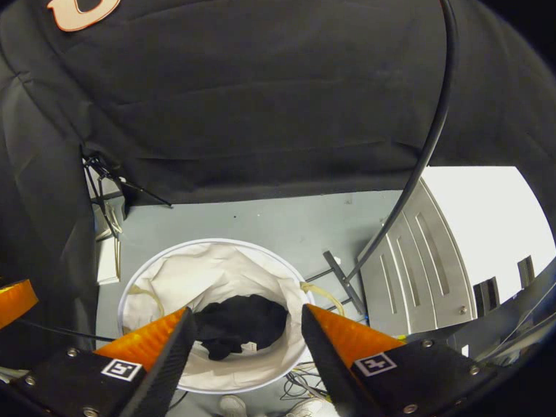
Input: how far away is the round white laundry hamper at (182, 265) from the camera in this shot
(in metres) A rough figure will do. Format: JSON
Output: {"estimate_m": 0.51}
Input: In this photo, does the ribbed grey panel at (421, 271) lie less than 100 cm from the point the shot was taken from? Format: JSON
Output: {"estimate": true}
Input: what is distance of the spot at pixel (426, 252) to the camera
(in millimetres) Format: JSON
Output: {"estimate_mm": 487}
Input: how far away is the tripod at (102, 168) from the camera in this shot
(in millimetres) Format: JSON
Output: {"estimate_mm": 803}
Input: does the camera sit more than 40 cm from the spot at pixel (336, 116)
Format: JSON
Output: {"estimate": true}
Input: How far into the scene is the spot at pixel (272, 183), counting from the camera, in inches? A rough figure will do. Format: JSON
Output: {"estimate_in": 42}
